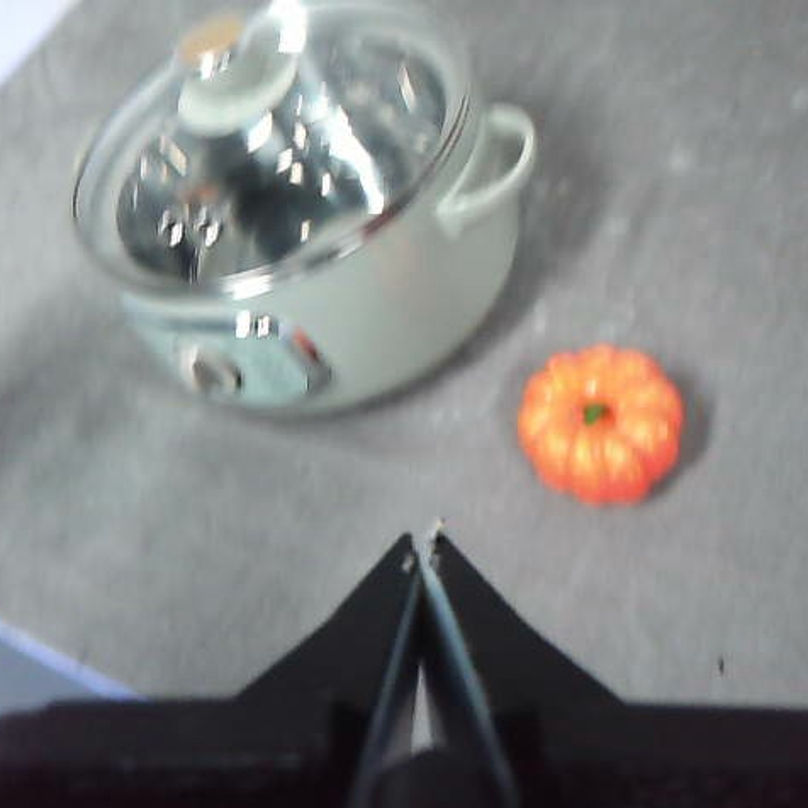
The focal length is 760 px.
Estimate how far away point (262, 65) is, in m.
0.39
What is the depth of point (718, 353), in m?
0.43
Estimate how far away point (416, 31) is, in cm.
43.6
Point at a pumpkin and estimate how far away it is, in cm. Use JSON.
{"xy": [600, 423], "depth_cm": 37.3}
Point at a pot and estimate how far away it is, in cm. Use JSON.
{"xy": [377, 306], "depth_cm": 39.4}
